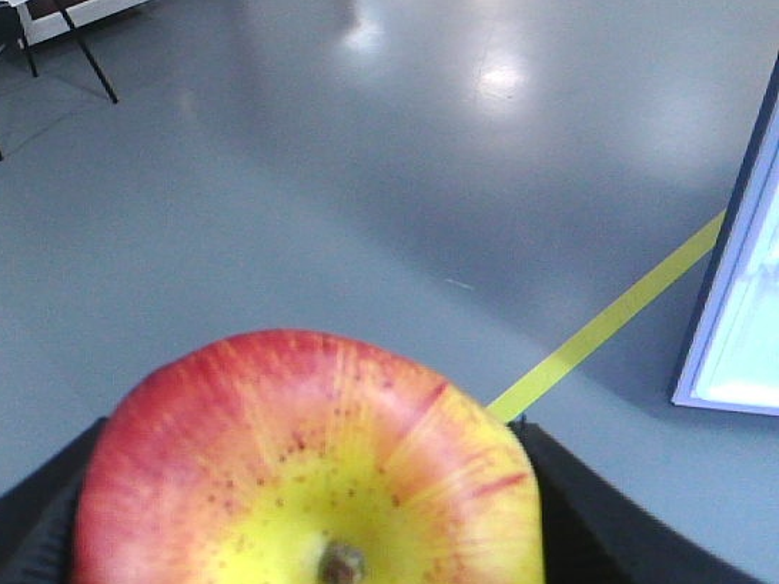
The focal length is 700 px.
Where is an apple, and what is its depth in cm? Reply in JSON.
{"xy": [298, 496], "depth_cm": 9.2}
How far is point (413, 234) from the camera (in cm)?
185.3
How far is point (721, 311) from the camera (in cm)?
112.5
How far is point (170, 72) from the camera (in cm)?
278.1
